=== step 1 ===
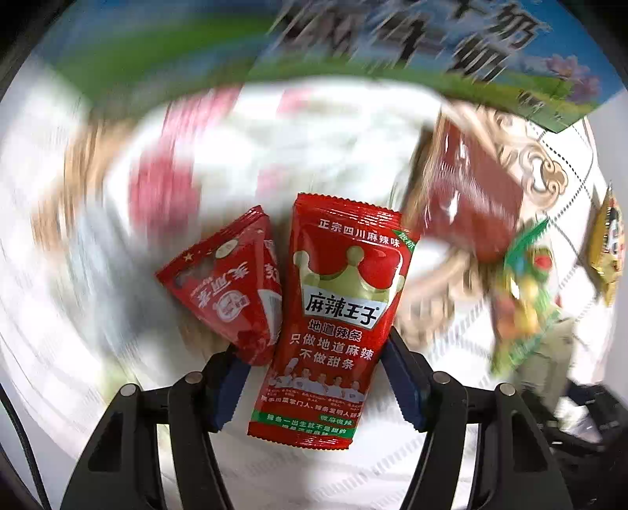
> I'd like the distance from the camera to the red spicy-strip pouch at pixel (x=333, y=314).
~0.089 m.
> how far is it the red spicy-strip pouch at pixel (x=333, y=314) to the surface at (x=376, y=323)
~0.017 m.
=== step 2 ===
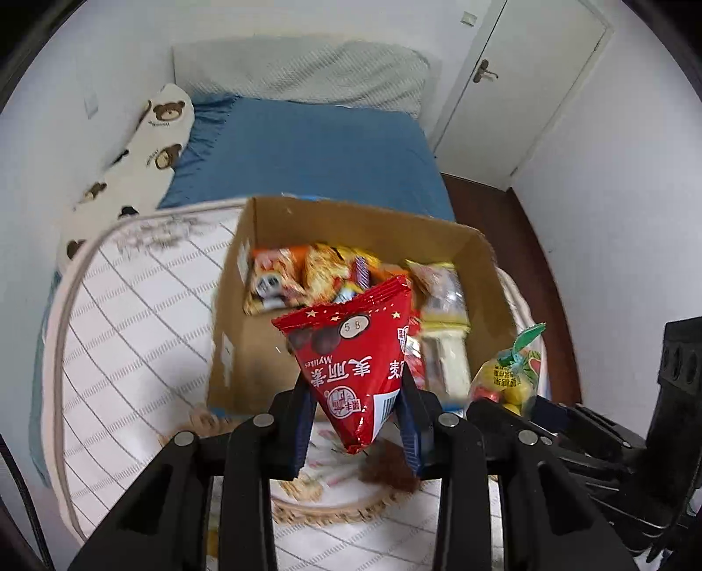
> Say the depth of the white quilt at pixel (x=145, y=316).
~0.274 m.
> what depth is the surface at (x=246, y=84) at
~1.068 m.
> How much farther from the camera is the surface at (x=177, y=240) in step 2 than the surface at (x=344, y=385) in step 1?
0.238 m.
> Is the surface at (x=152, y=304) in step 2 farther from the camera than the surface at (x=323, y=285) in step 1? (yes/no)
Yes.
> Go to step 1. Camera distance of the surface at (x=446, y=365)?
~0.104 m.
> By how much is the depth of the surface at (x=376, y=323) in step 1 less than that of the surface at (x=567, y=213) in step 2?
1.443 m.
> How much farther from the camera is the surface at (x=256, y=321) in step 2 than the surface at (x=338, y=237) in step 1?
0.245 m.
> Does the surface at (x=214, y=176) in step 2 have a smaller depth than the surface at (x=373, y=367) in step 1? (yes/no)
No.
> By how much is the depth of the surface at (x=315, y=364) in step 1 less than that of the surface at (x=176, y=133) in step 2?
0.765 m.
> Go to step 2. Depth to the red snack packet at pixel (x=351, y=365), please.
~0.099 m.
